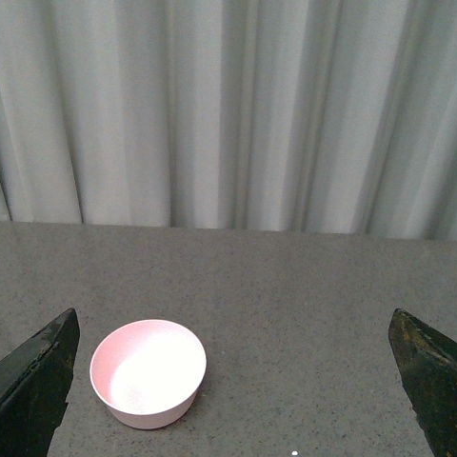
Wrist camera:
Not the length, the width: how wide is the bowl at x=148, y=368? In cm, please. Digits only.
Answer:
11.7
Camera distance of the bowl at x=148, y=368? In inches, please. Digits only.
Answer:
17.3
